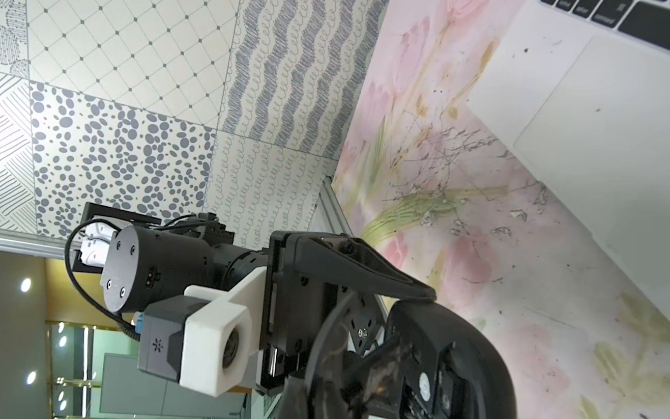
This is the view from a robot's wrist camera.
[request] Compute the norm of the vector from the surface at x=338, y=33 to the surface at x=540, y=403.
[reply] 61.9 centimeters
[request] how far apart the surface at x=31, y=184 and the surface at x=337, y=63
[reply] 66.7 centimeters
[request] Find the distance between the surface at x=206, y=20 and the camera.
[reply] 59.5 centimeters
